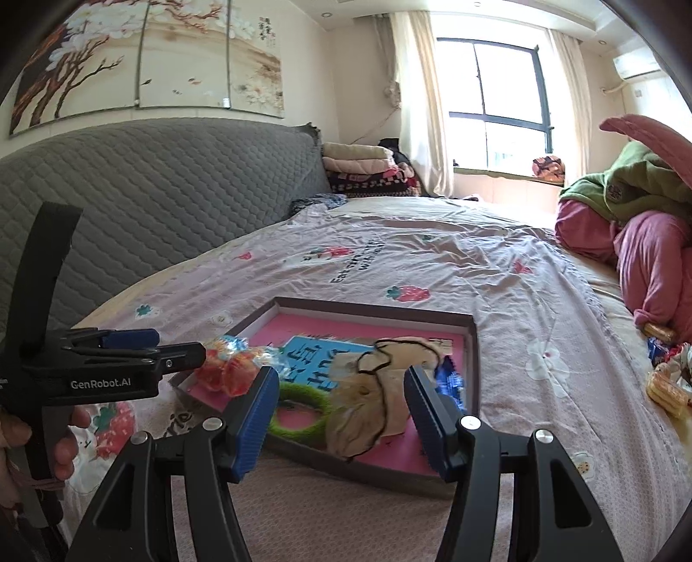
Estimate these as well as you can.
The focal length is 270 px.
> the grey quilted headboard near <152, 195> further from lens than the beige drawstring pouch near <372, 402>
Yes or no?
yes
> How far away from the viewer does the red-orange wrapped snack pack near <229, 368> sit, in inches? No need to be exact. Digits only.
9
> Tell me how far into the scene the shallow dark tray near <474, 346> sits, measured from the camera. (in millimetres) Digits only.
271
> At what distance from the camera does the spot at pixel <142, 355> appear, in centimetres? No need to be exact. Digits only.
12
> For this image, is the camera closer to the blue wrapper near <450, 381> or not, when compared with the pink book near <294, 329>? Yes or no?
yes
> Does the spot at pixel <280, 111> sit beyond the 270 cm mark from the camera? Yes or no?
no
